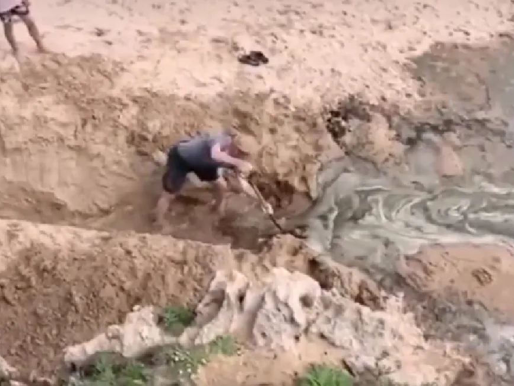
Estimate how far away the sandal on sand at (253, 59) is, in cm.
529.7
